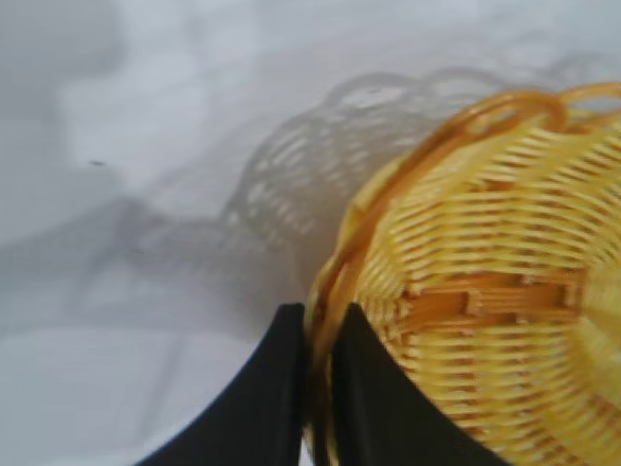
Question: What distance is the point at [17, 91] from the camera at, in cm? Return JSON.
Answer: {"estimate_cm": 12.1}

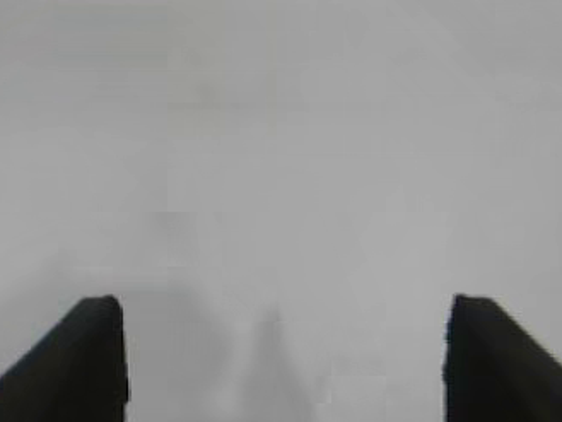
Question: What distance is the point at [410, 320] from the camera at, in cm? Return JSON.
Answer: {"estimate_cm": 30.6}

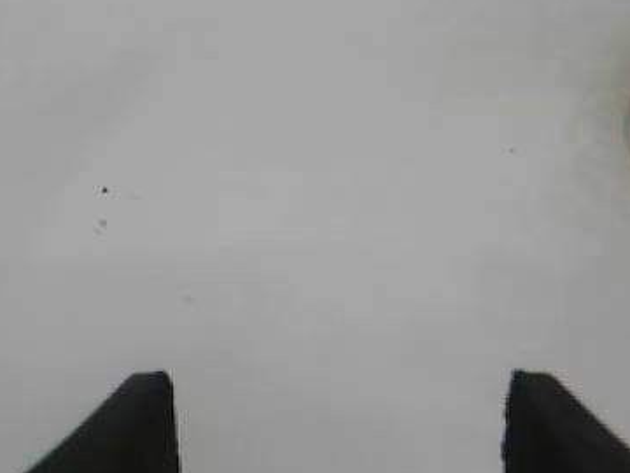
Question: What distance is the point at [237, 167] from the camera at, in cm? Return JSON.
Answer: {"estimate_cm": 41.8}

